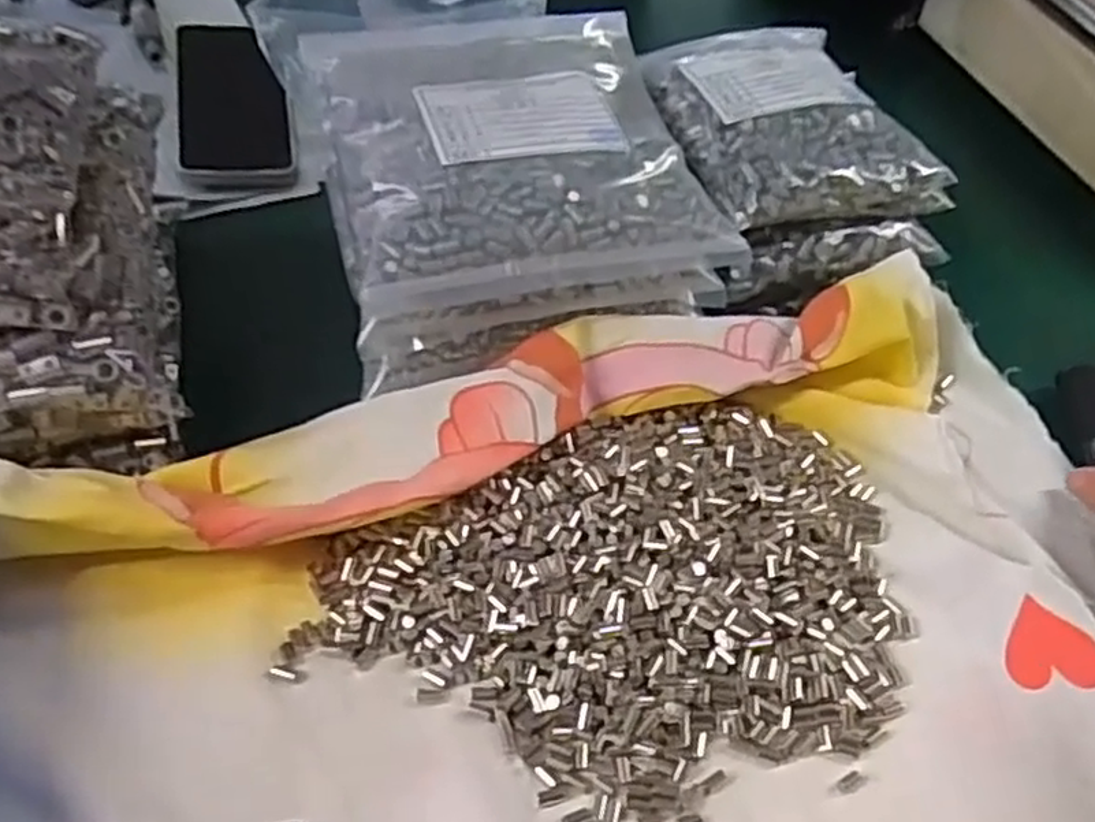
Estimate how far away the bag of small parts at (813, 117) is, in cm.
54.2
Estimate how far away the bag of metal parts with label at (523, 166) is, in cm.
49.7
